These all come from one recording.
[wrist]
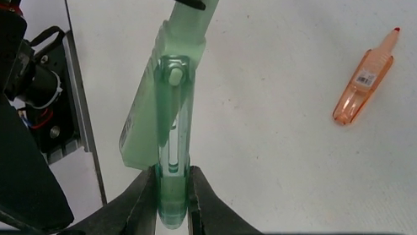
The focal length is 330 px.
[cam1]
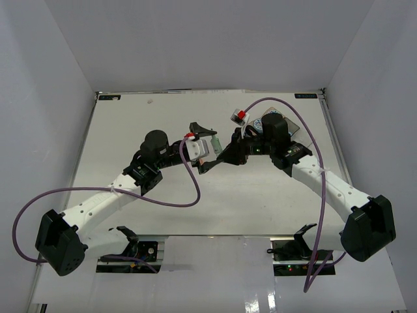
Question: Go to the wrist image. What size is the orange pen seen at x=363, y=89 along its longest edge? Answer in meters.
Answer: 0.119m

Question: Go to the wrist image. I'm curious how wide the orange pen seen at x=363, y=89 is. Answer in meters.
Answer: 0.026m

